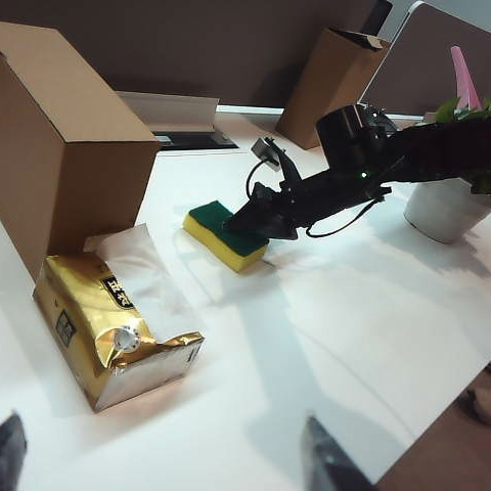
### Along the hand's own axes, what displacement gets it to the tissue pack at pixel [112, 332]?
left: 7.1 centimeters, down: 16.6 centimeters, forward: 23.2 centimeters

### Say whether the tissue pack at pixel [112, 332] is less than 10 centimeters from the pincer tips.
no

